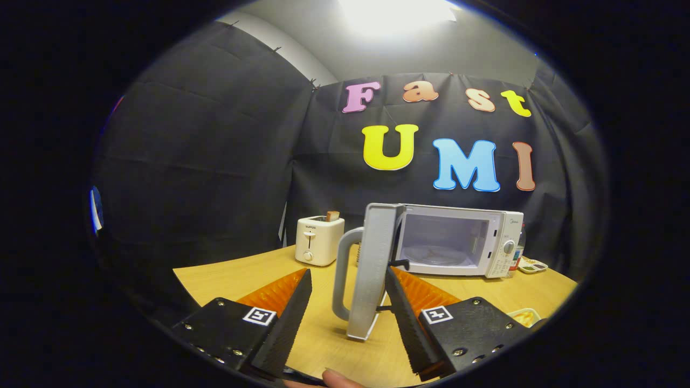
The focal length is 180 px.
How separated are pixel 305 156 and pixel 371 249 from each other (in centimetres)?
99.1

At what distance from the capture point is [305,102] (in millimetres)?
1053

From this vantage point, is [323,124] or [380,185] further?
[323,124]

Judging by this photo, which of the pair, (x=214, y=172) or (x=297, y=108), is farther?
(x=297, y=108)

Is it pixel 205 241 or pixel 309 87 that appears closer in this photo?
pixel 205 241

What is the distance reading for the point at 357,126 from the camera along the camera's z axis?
0.941 meters

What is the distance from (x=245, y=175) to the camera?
2.491 ft

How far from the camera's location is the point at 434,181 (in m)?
0.747

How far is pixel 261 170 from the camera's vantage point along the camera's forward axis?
33.33 inches

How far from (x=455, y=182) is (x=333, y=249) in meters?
0.620

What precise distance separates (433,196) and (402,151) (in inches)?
11.59

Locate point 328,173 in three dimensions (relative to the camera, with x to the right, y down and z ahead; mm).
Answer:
(-122, -177, 969)

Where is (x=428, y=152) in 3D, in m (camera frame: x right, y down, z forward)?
(0.379, -0.267, 0.766)

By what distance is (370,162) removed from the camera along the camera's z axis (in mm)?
882

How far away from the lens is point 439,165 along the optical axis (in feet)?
2.428

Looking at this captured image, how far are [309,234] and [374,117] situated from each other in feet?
2.719

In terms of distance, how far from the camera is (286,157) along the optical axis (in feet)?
3.238

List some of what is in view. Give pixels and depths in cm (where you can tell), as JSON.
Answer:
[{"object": "microwave", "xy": [458, 242]}, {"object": "wooden worktop", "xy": [323, 328], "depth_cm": 22.3}, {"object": "curved handle", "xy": [343, 275]}, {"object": "white toaster", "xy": [319, 240], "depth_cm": 50.4}, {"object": "glass turntable", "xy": [436, 254]}, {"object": "round knob", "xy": [508, 247]}]
